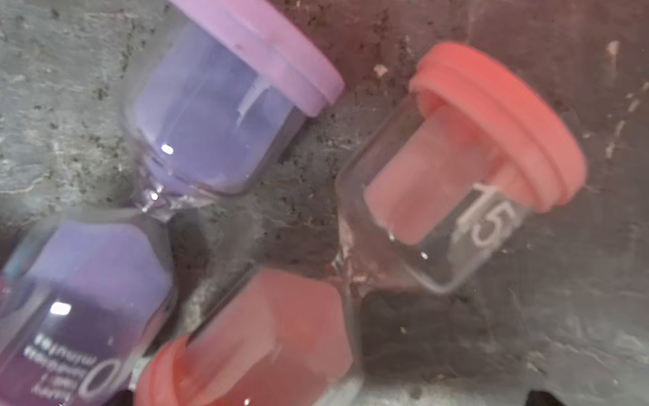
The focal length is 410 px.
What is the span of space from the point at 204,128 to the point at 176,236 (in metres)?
0.048

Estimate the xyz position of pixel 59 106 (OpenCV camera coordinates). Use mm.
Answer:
(-75, -26, 119)

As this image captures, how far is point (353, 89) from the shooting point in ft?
0.375

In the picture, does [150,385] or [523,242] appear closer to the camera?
[150,385]

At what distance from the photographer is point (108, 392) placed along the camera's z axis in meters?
0.099

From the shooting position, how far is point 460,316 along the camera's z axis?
0.401ft

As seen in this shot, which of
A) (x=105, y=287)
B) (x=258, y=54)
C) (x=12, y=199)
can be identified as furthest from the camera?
(x=12, y=199)

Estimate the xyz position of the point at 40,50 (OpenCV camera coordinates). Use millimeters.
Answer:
(-80, -41, 116)

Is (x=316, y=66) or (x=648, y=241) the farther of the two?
(x=648, y=241)

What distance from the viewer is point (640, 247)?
0.385 ft

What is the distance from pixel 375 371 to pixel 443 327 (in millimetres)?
24

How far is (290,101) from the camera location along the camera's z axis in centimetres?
8.3

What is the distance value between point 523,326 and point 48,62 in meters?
0.155

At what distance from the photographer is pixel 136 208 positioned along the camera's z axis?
119 mm

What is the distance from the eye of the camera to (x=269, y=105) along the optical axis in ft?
0.278

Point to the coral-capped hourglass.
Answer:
[282, 347]

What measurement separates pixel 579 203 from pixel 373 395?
81mm

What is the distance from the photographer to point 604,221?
0.117 m
